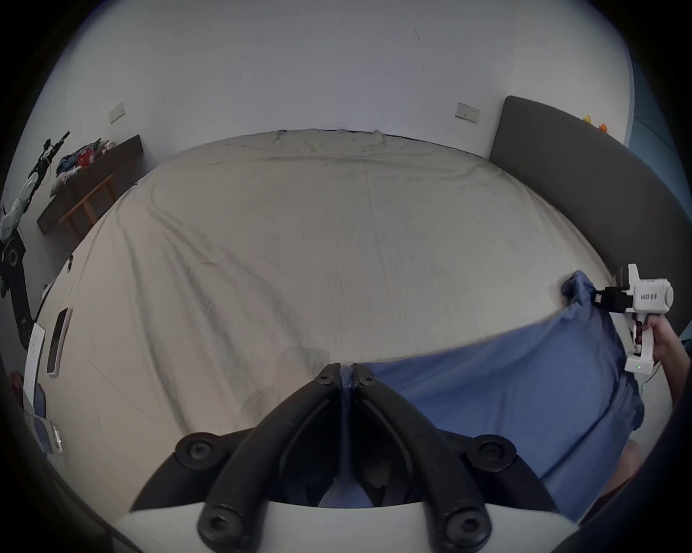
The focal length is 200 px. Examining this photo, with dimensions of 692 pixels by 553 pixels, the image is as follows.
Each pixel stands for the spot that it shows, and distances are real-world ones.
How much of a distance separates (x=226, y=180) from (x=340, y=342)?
1.611 ft

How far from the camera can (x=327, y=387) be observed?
84mm

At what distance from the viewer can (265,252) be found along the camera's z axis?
0.27 m

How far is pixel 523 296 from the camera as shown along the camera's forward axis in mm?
244

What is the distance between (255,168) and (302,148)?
213 mm

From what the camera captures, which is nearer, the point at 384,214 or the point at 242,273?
the point at 242,273

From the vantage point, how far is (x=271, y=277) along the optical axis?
0.24m

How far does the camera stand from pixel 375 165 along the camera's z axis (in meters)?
0.52

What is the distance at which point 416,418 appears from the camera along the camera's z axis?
0.199 feet

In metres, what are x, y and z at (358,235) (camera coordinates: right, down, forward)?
(0.018, -0.062, 0.300)

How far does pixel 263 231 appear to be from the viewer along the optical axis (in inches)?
11.60

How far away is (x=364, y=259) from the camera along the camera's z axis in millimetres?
268

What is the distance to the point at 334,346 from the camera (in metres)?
0.19

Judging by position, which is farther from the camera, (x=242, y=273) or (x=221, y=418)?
(x=242, y=273)

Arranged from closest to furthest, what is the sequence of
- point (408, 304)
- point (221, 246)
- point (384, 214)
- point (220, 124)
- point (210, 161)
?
point (408, 304) → point (221, 246) → point (384, 214) → point (210, 161) → point (220, 124)

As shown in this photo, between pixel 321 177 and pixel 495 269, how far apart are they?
40.1 cm

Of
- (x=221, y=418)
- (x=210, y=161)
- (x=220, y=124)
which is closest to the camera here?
(x=221, y=418)

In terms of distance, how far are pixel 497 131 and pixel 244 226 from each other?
1486 millimetres

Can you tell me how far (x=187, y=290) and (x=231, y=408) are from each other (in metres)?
0.16

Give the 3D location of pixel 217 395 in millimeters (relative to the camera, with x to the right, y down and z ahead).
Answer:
(-118, 108, 144)

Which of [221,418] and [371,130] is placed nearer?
[221,418]

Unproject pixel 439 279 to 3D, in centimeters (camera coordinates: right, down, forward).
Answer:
(12.3, 0.3, 25.4)

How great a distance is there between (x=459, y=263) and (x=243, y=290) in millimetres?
298
